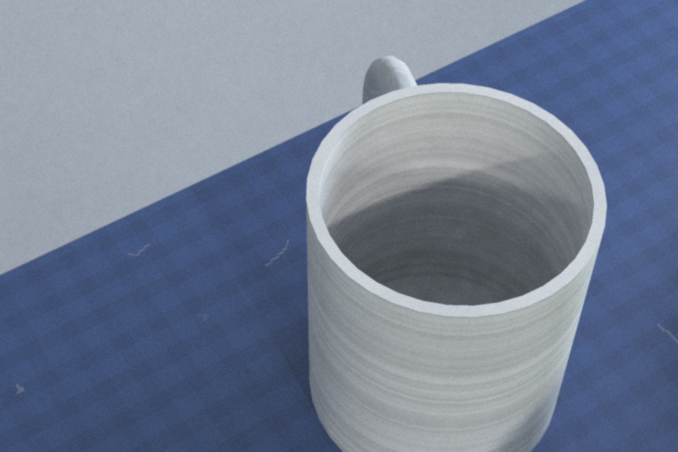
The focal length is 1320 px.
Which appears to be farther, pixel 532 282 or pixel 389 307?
pixel 532 282

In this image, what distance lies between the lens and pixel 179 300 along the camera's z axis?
40.3cm

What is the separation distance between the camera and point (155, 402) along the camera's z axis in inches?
14.99

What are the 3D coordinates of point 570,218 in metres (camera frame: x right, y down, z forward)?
(0.060, -0.002, 0.342)

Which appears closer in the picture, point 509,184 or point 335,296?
point 335,296

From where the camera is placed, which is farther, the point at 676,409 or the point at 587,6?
the point at 587,6

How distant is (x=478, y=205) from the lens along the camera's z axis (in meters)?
0.373

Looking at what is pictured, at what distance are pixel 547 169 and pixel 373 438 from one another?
0.280ft

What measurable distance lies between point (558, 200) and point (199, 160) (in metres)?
1.131

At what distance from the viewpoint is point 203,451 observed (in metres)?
0.371

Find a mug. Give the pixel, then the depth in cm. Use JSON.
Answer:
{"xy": [447, 238], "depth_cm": 38.8}

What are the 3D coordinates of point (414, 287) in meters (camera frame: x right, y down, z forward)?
(0.023, 0.019, 0.401)

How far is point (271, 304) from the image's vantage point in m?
0.402

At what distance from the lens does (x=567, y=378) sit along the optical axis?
38.7 cm

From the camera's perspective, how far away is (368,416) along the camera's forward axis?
1.132 feet

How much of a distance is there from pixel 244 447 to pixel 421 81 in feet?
0.503

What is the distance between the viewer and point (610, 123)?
0.449 meters

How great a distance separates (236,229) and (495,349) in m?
0.133
